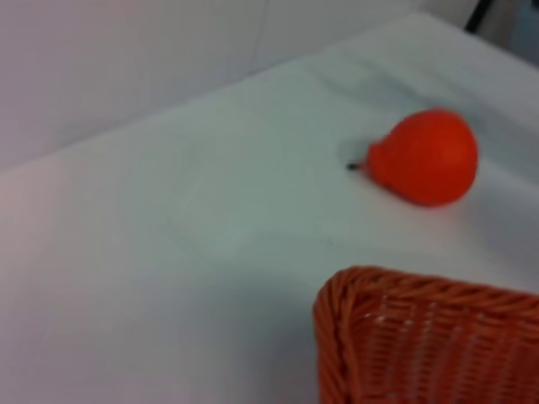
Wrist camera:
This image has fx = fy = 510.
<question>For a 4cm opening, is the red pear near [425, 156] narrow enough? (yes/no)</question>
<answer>No</answer>
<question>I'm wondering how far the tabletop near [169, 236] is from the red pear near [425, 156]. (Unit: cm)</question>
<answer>Approx. 22.1cm</answer>
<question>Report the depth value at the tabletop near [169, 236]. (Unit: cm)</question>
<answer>Approx. 37.0cm</answer>
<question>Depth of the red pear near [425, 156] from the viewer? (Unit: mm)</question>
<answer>Approx. 430mm</answer>
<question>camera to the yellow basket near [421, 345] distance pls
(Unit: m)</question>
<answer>Approx. 0.307m</answer>
